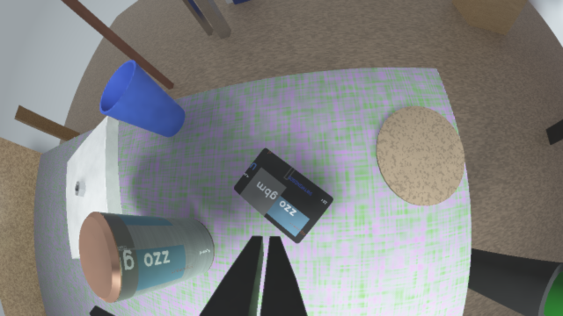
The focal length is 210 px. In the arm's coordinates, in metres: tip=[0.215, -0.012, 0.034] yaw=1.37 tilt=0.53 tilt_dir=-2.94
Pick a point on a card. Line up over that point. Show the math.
Card: pixel (282, 195)
Going straight down, the gripper lands at: (288, 234)
Error right in the image ≈ -0.006 m
Error up in the image ≈ 0.038 m
Image right, in the arm's axes = (cos(yaw), sin(yaw)) = (cos(1.37), sin(1.37)) = (0.199, 0.980)
Image up, in the arm's axes = (-sin(yaw), cos(yaw)) = (-0.980, 0.199)
Move = error right × image right + error up × image up = -0.006 × (0.199, 0.980) + 0.038 × (-0.980, 0.199) = (-0.038, 0.002) m
Target = tip + move = (0.215, -0.012) + (-0.038, 0.002) = (0.177, -0.010) m
Distance to move = √((-0.038)² + 0.002²) = 0.038 m
Already lined up (within 0.02 m)? 0.038 ≥ 0.02, so no
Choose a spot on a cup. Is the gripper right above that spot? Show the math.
Cup: pixel (141, 101)
Going straight down, the gripper lands at: (288, 234)
Error right in the image ≈ -0.135 m
Error up in the image ≈ 0.121 m
Image right, in the arm's axes = (cos(yaw), sin(yaw)) = (cos(1.37), sin(1.37)) = (0.199, 0.980)
Image up, in the arm's axes = (-sin(yaw), cos(yaw)) = (-0.980, 0.199)
Move = error right × image right + error up × image up = -0.135 × (0.199, 0.980) + 0.121 × (-0.980, 0.199) = (-0.145, -0.108) m
Target = tip + move = (0.215, -0.012) + (-0.145, -0.108) = (0.070, -0.120) m
Distance to move = √((-0.145)² + (-0.108)²) = 0.181 m
Lined up (within 0.02 m)? 0.181 ≥ 0.02, so no
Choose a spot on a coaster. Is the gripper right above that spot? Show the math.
Coaster: pixel (420, 155)
Going straight down, the gripper lands at: (288, 234)
Error right in the image ≈ 0.129 m
Error up in the image ≈ 0.067 m
Image right, in the arm's axes = (cos(yaw), sin(yaw)) = (cos(1.37), sin(1.37)) = (0.199, 0.980)
Image up, in the arm's axes = (-sin(yaw), cos(yaw)) = (-0.980, 0.199)
Move = error right × image right + error up × image up = 0.129 × (0.199, 0.980) + 0.067 × (-0.980, 0.199) = (-0.040, 0.140) m
Target = tip + move = (0.215, -0.012) + (-0.040, 0.140) = (0.175, 0.128) m
Distance to move = √((-0.040)² + 0.140²) = 0.146 m
Lined up (within 0.02 m)? 0.146 ≥ 0.02, so no
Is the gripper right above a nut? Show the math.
Nut: pixel (81, 189)
Going straight down, the gripper lands at: (288, 234)
Error right in the image ≈ -0.350 m
Error up in the image ≈ 0.028 m
Image right, in the arm's axes = (cos(yaw), sin(yaw)) = (cos(1.37), sin(1.37)) = (0.199, 0.980)
Image up, in the arm's axes = (-sin(yaw), cos(yaw)) = (-0.980, 0.199)
Move = error right × image right + error up × image up = -0.350 × (0.199, 0.980) + 0.028 × (-0.980, 0.199) = (-0.097, -0.337) m
Target = tip + move = (0.215, -0.012) + (-0.097, -0.337) = (0.118, -0.349) m
Distance to move = √((-0.097)² + (-0.337)²) = 0.351 m
Lined up (within 0.02 m)? 0.351 ≥ 0.02, so no
